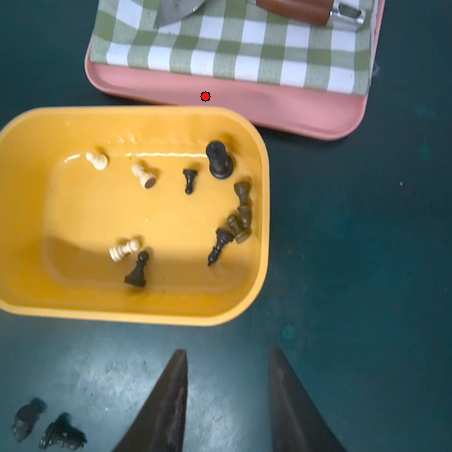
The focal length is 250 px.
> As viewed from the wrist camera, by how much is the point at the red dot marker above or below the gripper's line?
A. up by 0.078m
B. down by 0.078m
A
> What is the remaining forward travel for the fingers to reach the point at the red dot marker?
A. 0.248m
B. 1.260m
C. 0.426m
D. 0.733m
A
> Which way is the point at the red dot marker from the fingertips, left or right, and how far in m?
left by 0.017m
